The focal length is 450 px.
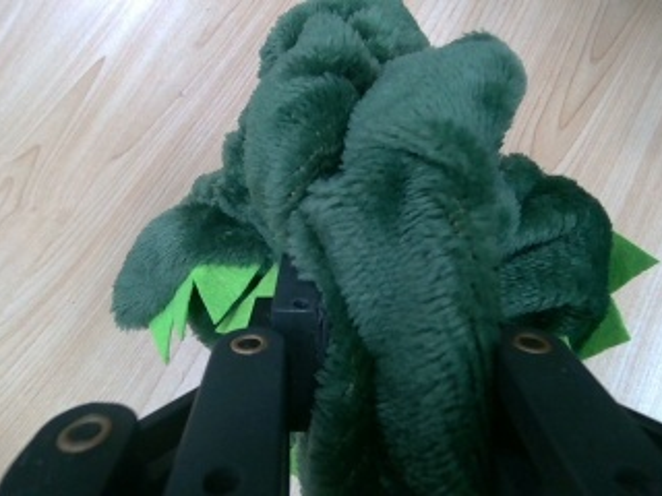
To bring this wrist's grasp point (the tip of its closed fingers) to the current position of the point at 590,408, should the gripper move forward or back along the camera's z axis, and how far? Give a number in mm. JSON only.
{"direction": "back", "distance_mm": 56}

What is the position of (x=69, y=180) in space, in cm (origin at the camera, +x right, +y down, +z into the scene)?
(-15.9, -4.1, 26.6)

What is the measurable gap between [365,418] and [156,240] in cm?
7.2

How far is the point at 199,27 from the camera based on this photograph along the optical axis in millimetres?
288

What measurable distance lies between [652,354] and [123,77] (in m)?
0.340

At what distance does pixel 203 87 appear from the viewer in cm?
27.7

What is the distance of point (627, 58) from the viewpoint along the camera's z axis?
10.51 inches

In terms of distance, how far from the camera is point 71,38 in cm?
29.1

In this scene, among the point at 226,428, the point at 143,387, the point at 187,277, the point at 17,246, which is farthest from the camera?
the point at 17,246

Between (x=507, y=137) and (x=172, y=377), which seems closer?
(x=172, y=377)

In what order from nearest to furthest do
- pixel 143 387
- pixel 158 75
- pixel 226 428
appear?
pixel 226 428 → pixel 143 387 → pixel 158 75

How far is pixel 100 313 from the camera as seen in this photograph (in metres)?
0.246

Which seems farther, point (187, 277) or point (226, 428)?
point (187, 277)

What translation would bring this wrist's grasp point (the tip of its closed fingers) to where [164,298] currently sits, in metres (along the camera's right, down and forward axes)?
(-0.047, 0.005, -0.004)

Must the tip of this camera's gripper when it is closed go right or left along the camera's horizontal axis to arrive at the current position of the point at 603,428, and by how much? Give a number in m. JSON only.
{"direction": "right", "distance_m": 0.026}

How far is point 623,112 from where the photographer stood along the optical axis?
0.850 ft

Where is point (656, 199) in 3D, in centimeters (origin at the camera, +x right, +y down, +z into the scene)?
(17.6, -2.6, 24.6)

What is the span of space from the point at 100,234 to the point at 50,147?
6.9 centimetres

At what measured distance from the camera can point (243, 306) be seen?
0.109 meters

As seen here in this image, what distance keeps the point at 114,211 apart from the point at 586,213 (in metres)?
0.245

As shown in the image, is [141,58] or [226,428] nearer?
[226,428]

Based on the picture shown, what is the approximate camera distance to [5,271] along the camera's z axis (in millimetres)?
255

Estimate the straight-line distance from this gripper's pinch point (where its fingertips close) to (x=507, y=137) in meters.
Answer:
0.187

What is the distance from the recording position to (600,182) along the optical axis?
0.249 metres

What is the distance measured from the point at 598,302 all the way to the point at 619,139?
205 mm

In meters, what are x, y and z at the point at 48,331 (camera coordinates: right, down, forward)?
(-0.158, 0.047, 0.245)

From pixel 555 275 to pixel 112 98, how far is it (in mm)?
280
